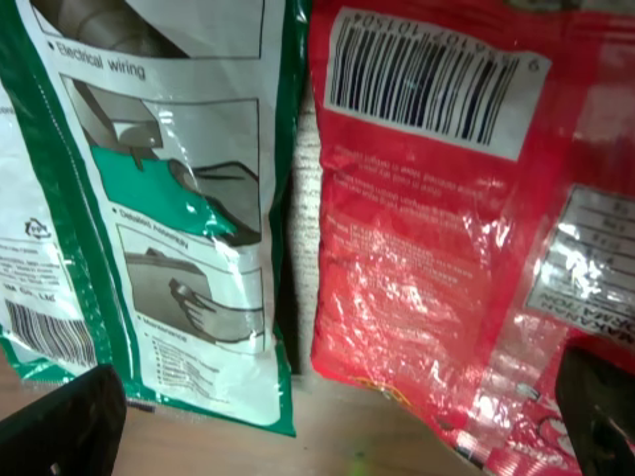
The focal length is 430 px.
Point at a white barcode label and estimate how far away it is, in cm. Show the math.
Position in the image: (420, 79)
Endpoints: (330, 54), (533, 108)
Size in pixels = √((533 - 330)² + (108 - 54)²) = 210 px
Physical size ≈ 4.1 cm
Depth = focal length · physical size / size in pixels = 430 · 4.1 / 210 = 8.4 cm
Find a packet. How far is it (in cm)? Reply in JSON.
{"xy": [105, 210], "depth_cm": 12.2}
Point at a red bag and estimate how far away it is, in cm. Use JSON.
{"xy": [540, 139], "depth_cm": 7.7}
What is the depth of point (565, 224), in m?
0.080
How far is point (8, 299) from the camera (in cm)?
16.5
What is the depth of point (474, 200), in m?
0.088
